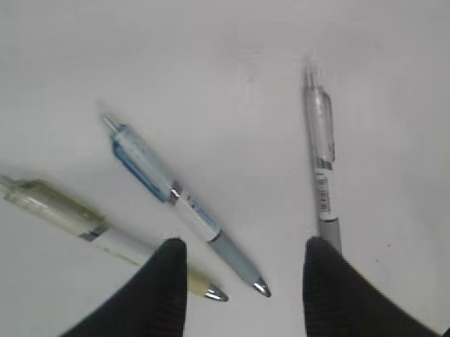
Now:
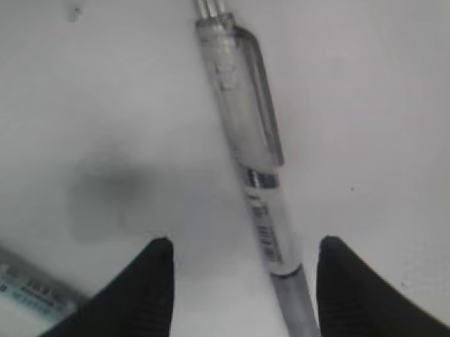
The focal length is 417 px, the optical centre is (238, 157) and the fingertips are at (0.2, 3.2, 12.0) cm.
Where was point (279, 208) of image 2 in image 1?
[332, 182]
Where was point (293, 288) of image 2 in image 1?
[333, 229]
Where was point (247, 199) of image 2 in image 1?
[315, 176]
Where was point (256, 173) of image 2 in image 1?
[324, 160]
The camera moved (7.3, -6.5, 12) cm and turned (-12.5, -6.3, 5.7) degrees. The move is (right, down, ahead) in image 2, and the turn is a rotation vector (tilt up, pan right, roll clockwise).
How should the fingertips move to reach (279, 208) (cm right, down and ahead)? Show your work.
Same point in image 1: (332, 182)
Lens distortion: small
With the camera's turn undone = (332, 182) rotated by (12.5, 6.3, -5.7) degrees = (381, 77)
Shift in y = 77 - 208 = -131 px
Pixels from centre = 77 - 157 = -80 px
Depth = (focal length * move down - pixels from centre * move ahead) / shift = (417 * (-6.5) - (-80) * 12) / (-131) = (-2710.5 - (-960)) / (-131) = -1750.5 / (-131) = 13.4 cm
Right of the camera = (x - centre x) * depth / focal length = (279 - 238) * 13.4 / 417 = 1.3 cm
Down from the camera = (y - centre y) * depth / focal length = (208 - 157) * 13.4 / 417 = 1.6 cm
From the fingertips = (right, down, depth) - fingertips = (1.3, 1.6, 13.4) - (0.2, 3.2, 12.0) = (1.1, -1.6, 1.4) cm
Between the fingers? no
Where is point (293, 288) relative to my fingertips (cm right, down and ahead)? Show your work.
Same point in image 1: (333, 229)
Lens distortion: small
With the camera's turn undone = (333, 229) rotated by (12.5, 6.3, -5.7) degrees = (384, 126)
Shift in y = 126 - 288 = -162 px
Pixels from centre = 126 - 157 = -31 px
Depth = (focal length * move down - pixels from centre * move ahead) / shift = (417 * (-6.5) - (-31) * 12) / (-162) = (-2710.5 - (-372)) / (-162) = -2338.5 / (-162) = 14.4 cm
Right of the camera = (x - centre x) * depth / focal length = (293 - 238) * 14.4 / 417 = 1.9 cm
Down from the camera = (y - centre y) * depth / focal length = (288 - 157) * 14.4 / 417 = 4.5 cm
From the fingertips = (right, down, depth) - fingertips = (1.9, 4.5, 14.4) - (0.2, 3.2, 12.0) = (1.7, 1.3, 2.4) cm
Between the fingers? no
